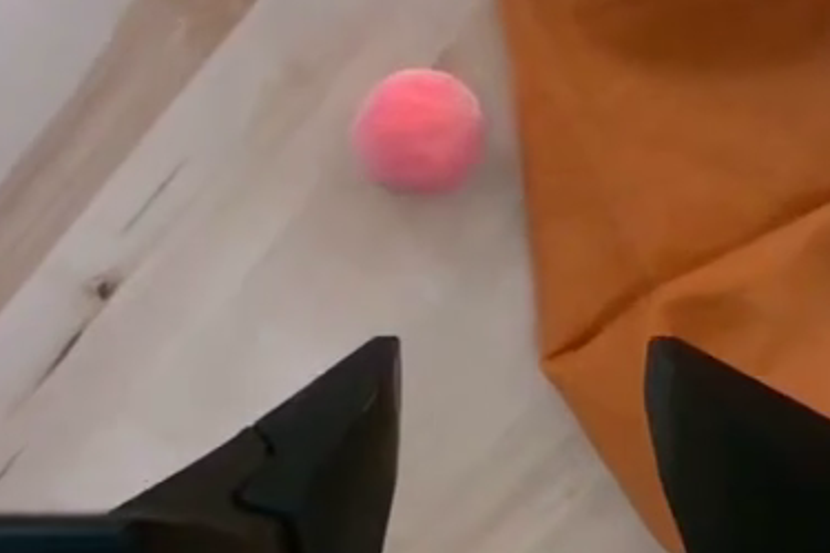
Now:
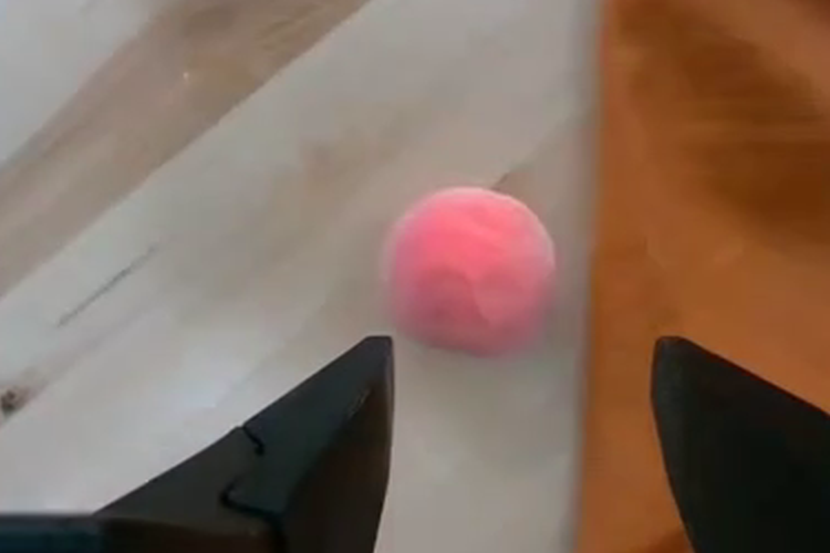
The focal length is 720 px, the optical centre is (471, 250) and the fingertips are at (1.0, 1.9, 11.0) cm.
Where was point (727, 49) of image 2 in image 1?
out of view
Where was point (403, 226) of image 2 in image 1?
[366, 109]
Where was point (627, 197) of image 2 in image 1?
[531, 56]
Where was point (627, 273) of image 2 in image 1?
[543, 114]
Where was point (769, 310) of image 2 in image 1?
[654, 126]
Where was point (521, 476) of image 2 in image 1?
[487, 283]
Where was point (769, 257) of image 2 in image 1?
[644, 85]
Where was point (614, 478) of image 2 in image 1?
[562, 275]
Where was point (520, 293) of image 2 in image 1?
[457, 139]
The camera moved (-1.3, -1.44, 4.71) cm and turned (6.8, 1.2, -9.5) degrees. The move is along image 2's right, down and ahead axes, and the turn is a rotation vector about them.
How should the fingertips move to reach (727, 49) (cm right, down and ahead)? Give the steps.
Same point in image 1: out of view, so can't triangulate
Depth by eye: about 13.1 cm
Right of the camera = (x - centre x) * depth / focal length = (727 - 471) * 13.1 / 720 = 4.7 cm
Down from the camera = (y - centre y) * depth / focal length = (49 - 250) * 13.1 / 720 = -3.7 cm
From the fingertips = (right, down, depth) - fingertips = (4.7, -3.7, 13.1) - (1.0, 1.9, 11.0) = (3.7, -5.6, 2.1) cm
If I closed now, would that point be between the fingertips? no
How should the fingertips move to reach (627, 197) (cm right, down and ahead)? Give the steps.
Same point in image 1: (531, 56)
Lens distortion: small
With the camera's turn undone = (531, 56) rotated by (-6.8, -1.2, 9.5) degrees = (538, 156)
Parallax in x = 538 - 627 = -89 px
Pixels from centre = 538 - 471 = 67 px
Depth = (focal length * move right - pixels from centre * move ahead) / parallax = (720 * (-1.3) - 67 * 4.71) / (-89) = (-936 - 315.57) / (-89) = -1251.57 / (-89) = 14.1 cm
Right of the camera = (x - centre x) * depth / focal length = (627 - 471) * 14.1 / 720 = 3.1 cm
Down from the camera = (y - centre y) * depth / focal length = (197 - 250) * 14.1 / 720 = -1.0 cm
From the fingertips = (right, down, depth) - fingertips = (3.1, -1.0, 14.1) - (1.0, 1.9, 11.0) = (2.1, -2.9, 3.1) cm
If I closed now, would that point be between the fingertips? no
